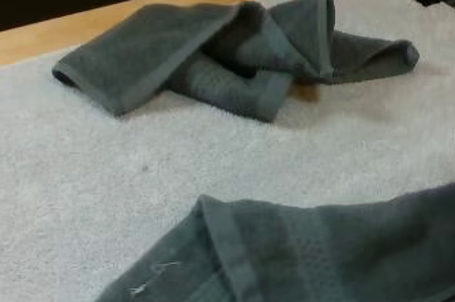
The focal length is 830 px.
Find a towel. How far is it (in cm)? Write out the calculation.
Location: (236, 56)
Endpoints: (53, 72), (416, 49)
Apparent size = sqrt((416 - 53)^2 + (72 - 49)^2) = 364 px
Actual size: about 28.6 cm
Distance from the camera = focal length * actual size / apparent size = 830 * 28.6 / 364 = 65.2 cm
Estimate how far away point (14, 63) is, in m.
0.634
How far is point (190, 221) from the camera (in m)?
0.537
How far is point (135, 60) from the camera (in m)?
0.615
